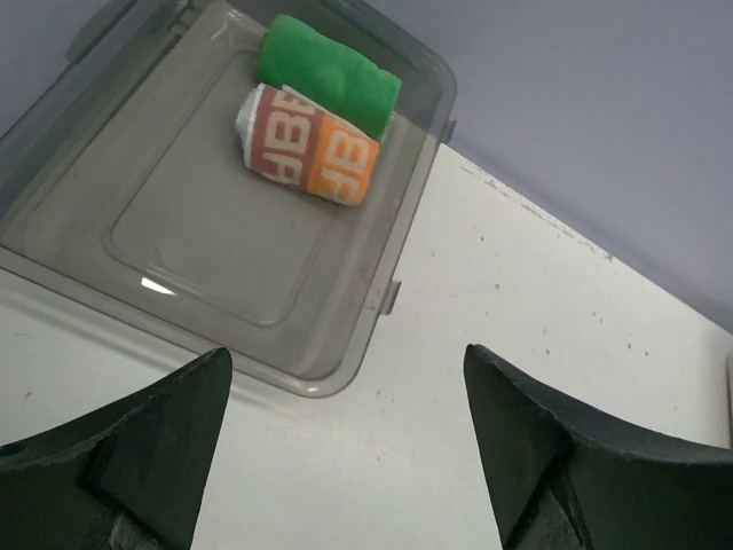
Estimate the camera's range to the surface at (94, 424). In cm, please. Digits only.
8.5

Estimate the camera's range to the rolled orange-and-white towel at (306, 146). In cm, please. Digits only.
43.6

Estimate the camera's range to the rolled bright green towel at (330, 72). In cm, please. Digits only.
47.9

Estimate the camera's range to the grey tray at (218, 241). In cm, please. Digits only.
43.7

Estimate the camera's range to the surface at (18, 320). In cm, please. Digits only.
35.2

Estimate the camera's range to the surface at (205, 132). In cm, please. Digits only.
46.4

